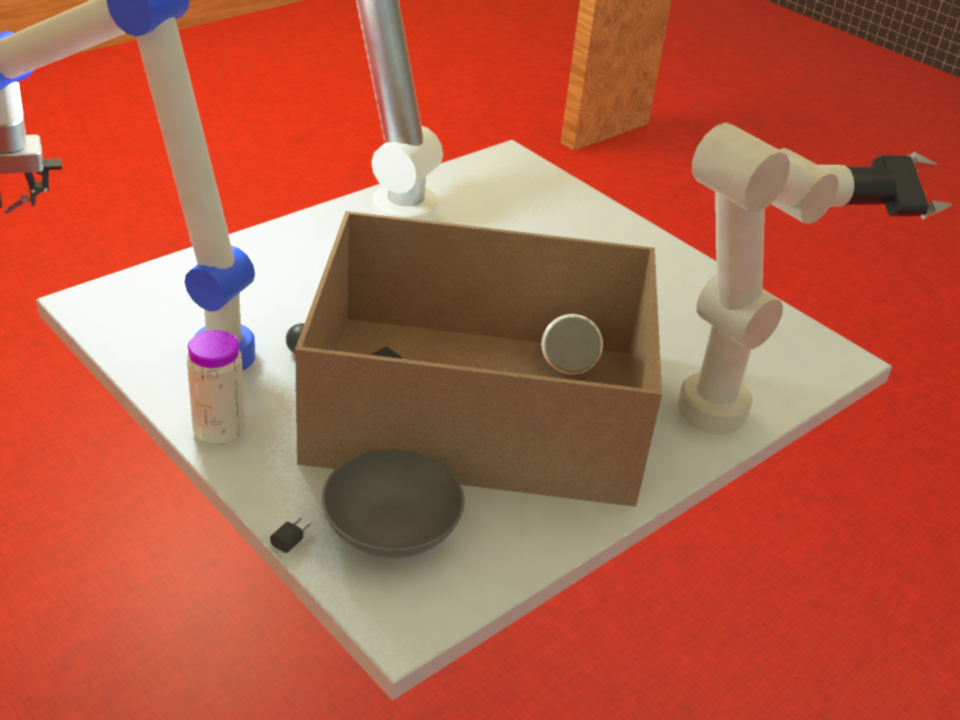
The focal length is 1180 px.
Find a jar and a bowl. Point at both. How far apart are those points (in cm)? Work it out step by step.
Jar: pixel (215, 386), depth: about 133.8 cm
Bowl: pixel (392, 502), depth: about 133.9 cm
Difference across the image: about 24.0 cm
Depth difference = 133.9 - 133.8 = 0.1 cm
Distance = sqrt(difference across the image^2 + depth difference^2) = sqrt(24.0^2 + 0.1^2) = 24.0 cm
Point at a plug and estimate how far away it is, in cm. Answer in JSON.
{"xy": [288, 535], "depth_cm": 126.7}
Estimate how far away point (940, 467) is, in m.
2.64
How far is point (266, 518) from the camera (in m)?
1.31
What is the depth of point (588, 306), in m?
1.56
